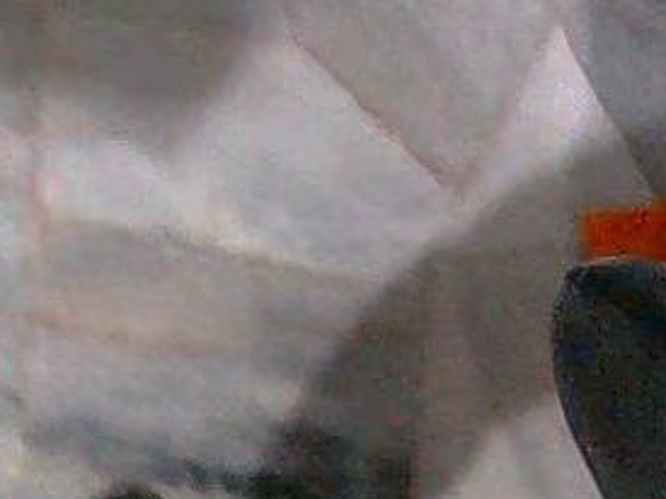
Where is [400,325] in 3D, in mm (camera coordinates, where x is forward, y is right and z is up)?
(674, 43, -51)

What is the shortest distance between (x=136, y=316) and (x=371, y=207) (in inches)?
6.98

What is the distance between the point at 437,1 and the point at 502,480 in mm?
335

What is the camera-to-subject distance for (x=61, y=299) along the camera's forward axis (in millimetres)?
634

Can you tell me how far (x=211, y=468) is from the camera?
2.091ft

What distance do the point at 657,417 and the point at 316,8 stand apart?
2.075ft

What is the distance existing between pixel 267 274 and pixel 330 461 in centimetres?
13.0

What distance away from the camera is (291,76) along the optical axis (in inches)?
26.87

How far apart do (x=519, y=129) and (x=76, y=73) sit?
0.313 metres

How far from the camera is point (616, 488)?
97mm

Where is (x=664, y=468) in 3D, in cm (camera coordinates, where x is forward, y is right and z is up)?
(8.7, 2.8, -1.9)

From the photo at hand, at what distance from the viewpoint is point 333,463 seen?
65.2cm

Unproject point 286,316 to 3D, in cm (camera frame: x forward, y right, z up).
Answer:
(66.0, -3.3, -4.5)

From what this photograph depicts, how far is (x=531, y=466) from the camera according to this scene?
67.7 centimetres

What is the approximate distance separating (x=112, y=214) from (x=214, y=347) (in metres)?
0.113

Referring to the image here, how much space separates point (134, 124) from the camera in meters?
0.658

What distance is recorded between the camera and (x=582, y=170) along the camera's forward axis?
2.339 ft

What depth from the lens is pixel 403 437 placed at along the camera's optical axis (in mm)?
663
